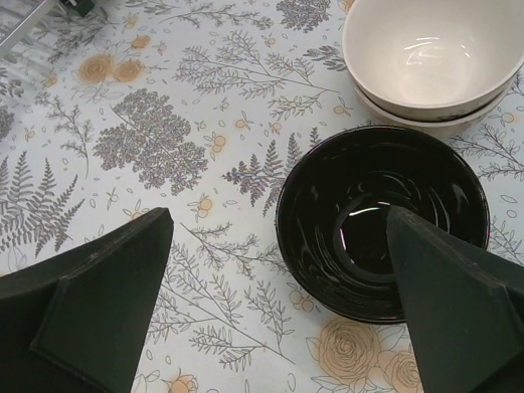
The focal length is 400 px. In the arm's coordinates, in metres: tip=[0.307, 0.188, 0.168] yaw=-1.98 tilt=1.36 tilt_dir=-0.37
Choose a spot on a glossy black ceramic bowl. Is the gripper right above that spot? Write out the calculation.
Glossy black ceramic bowl: at (340, 192)
Where the gripper would land: (305, 266)
Offset right in the picture ≈ 0.021 m
Offset up in the picture ≈ 0.053 m
Picture right, in the arm's axes = (cos(yaw), sin(yaw)) = (cos(-1.98), sin(-1.98)) = (-0.398, -0.917)
Picture up, in the arm's axes = (-sin(yaw), cos(yaw)) = (0.917, -0.398)
Move = offset right × picture right + offset up × picture up = 0.021 × (-0.398, -0.917) + 0.053 × (0.917, -0.398) = (0.040, -0.040) m
Goal = tip + move = (0.307, 0.188) + (0.040, -0.040) = (0.347, 0.148) m
Length of the move = √(0.040² + (-0.040)²) = 0.057 m
Lined up (within 0.02 m)? 0.057 ≥ 0.02, so no
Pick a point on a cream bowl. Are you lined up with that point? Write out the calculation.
Cream bowl: at (439, 33)
Where the gripper would land: (305, 266)
Offset right in the picture ≈ 0.103 m
Offset up in the picture ≈ 0.172 m
Picture right, in the arm's axes = (cos(yaw), sin(yaw)) = (cos(-1.98), sin(-1.98)) = (-0.398, -0.917)
Picture up, in the arm's axes = (-sin(yaw), cos(yaw)) = (0.917, -0.398)
Move = offset right × picture right + offset up × picture up = 0.103 × (-0.398, -0.917) + 0.172 × (0.917, -0.398) = (0.117, -0.163) m
Goal = tip + move = (0.307, 0.188) + (0.117, -0.163) = (0.424, 0.025) m
Length of the move = √(0.117² + (-0.163)²) = 0.201 m
Lined up (within 0.02 m)? 0.201 ≥ 0.02, so no
